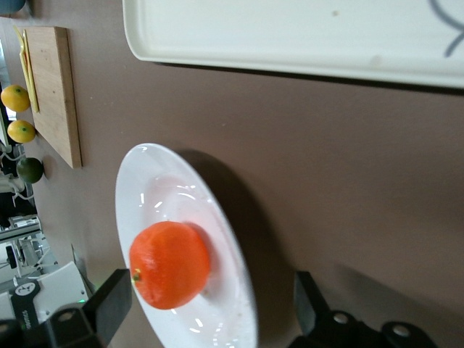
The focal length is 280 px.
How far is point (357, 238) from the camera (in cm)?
14.8
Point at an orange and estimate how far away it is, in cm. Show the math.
Pixel: (170, 264)
Opposite edges: (148, 226), (190, 300)
Span in pixels = √((190 − 148)² + (300 − 226)²) = 85 px
Actual span ≈ 7.0 cm
Depth = focal length × actual span ÷ span in pixels = 280 × 7.0 ÷ 85 = 23.1 cm
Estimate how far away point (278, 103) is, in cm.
17.0
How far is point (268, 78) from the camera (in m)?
0.17
